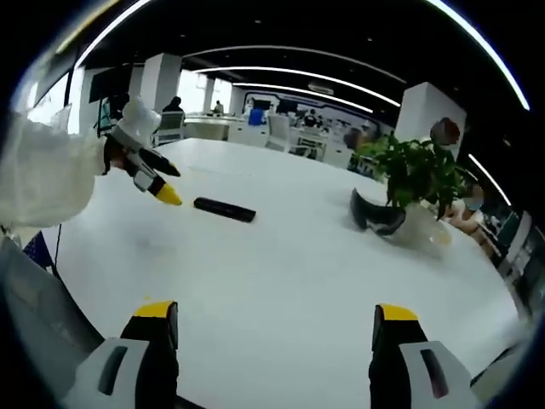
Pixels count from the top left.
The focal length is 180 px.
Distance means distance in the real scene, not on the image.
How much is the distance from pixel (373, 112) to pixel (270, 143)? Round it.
Approximately 369 cm.
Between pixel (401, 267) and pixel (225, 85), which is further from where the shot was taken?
Pixel (225, 85) sits farther back.
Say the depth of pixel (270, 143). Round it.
Somewhere near 201 cm.
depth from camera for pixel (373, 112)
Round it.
About 363 cm from the camera.
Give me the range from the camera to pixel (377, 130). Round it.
Roughly 377 cm.
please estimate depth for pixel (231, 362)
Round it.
I'd say 15 cm.
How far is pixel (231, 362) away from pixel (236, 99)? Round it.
Estimated: 586 cm.
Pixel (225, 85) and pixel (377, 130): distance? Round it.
Around 456 cm, point to point.
